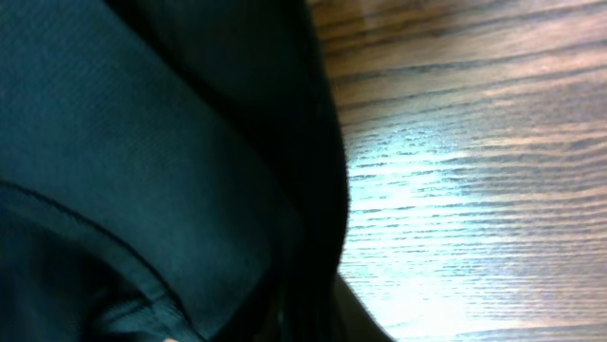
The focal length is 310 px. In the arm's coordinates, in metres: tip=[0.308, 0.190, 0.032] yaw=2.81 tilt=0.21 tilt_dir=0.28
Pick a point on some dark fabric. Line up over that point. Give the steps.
Dark fabric: at (174, 198)
Spot straight below the gripper: (316, 207)
Gap right in the image ≈ -0.064 m
Gap up in the image ≈ -0.003 m
Image right, in the arm's axes = (cos(yaw), sin(yaw)) = (cos(2.81), sin(2.81)) = (-0.946, 0.326)
Image up, in the arm's axes = (-sin(yaw), cos(yaw)) = (-0.326, -0.946)
Move = gap right * image right + gap up * image up = -0.064 * (-0.946, 0.326) + (-0.003) * (-0.326, -0.946) = (0.062, -0.018) m
Target = tip + move = (0.308, 0.190) + (0.062, -0.018) = (0.370, 0.172) m
Length of the move = sqrt(0.062^2 + (-0.018)^2) = 0.065 m
Lined up before the move (within 0.02 m)? 0.065 >= 0.02, so no
